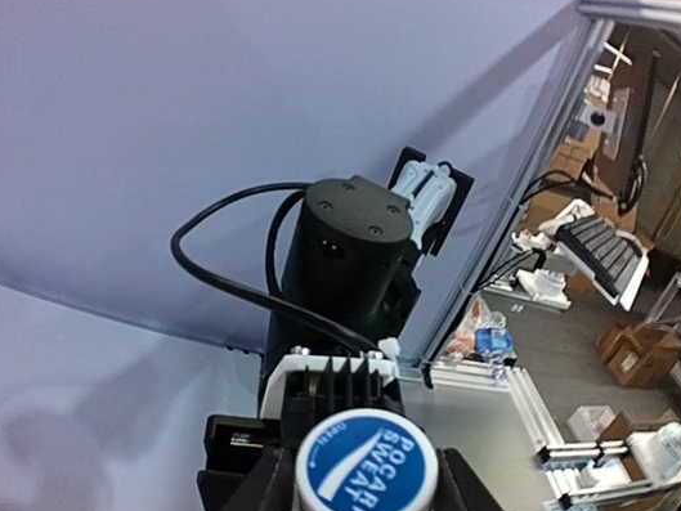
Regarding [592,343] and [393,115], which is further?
[592,343]

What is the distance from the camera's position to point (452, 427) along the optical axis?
0.733 meters

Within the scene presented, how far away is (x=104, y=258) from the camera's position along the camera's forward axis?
681mm

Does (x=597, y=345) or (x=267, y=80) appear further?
(x=597, y=345)

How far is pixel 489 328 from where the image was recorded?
99.4cm

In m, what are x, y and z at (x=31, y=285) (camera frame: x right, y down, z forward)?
(-0.590, 0.060, 0.695)

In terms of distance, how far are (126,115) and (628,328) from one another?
3.250 m

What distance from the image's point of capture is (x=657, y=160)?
138.57 inches

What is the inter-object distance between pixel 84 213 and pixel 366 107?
1.582 feet

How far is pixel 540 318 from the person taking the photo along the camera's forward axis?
3001 millimetres

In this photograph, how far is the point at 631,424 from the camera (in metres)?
1.553

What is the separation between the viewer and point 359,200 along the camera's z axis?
0.709 feet

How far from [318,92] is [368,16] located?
0.420 ft

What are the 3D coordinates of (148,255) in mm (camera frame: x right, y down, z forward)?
(-321, 1, 686)

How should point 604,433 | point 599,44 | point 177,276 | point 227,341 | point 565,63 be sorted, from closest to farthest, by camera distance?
point 599,44, point 565,63, point 177,276, point 227,341, point 604,433

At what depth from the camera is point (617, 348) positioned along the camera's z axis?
2.641m

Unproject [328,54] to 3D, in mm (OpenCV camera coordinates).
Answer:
(-18, -274, 557)

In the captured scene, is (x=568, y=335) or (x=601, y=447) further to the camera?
(x=568, y=335)

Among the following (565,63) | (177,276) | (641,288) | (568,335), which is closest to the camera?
(565,63)

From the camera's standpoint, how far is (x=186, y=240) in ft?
2.212

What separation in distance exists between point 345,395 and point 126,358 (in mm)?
632

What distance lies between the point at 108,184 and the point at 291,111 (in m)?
0.311

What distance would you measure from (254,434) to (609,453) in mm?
902
